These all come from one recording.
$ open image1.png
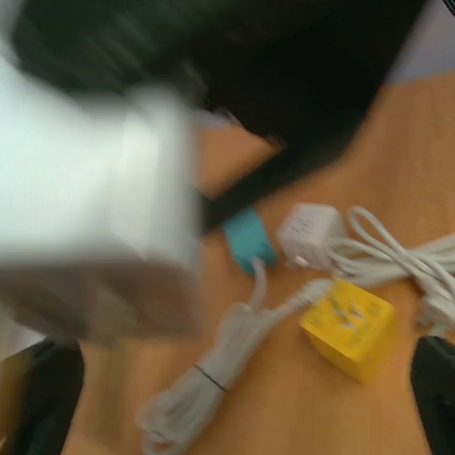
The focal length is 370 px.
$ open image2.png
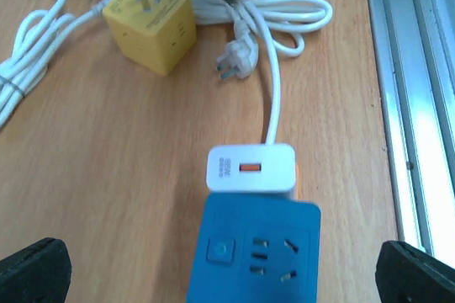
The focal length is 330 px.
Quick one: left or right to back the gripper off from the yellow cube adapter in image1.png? left
